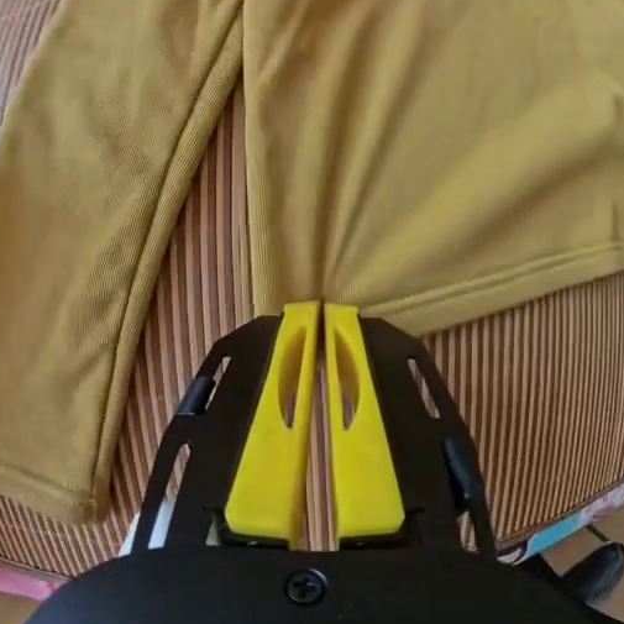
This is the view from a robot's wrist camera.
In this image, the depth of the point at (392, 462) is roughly 0.073 m.
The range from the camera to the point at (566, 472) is 0.212 m.
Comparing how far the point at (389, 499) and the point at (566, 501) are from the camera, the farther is the point at (566, 501).
